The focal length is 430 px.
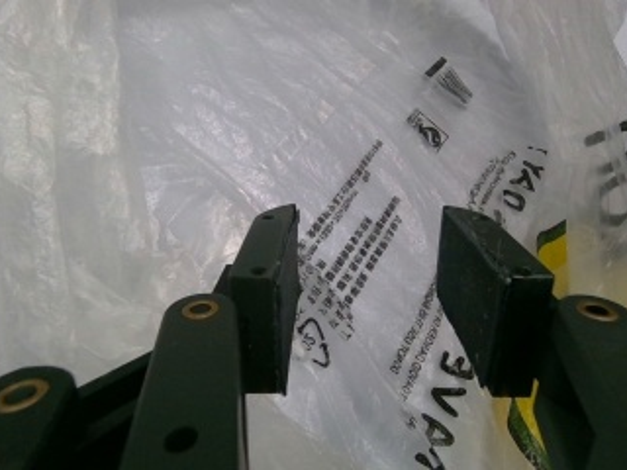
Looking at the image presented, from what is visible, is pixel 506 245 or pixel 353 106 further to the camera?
pixel 353 106

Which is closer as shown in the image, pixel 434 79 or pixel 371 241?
pixel 371 241

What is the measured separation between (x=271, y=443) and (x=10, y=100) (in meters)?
0.130

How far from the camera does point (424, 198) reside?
0.186 metres

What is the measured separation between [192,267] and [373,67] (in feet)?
0.438

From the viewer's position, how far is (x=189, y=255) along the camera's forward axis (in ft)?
0.452

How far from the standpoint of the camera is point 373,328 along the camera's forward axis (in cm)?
15.2

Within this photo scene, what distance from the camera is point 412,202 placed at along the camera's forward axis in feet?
0.597

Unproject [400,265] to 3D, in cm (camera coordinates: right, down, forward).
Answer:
(3.4, 1.2, 16.7)

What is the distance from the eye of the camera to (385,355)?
149 millimetres

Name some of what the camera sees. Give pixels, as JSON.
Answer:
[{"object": "clear plastic bag", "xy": [155, 147]}]

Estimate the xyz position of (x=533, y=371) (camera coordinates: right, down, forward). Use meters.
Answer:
(0.041, 0.025, 0.078)

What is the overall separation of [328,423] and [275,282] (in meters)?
0.076

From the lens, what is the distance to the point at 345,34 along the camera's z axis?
0.684ft

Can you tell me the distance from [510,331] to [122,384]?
0.218 ft

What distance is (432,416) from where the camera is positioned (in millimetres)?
146

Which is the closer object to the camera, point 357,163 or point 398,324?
point 398,324

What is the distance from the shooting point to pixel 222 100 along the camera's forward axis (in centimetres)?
16.7
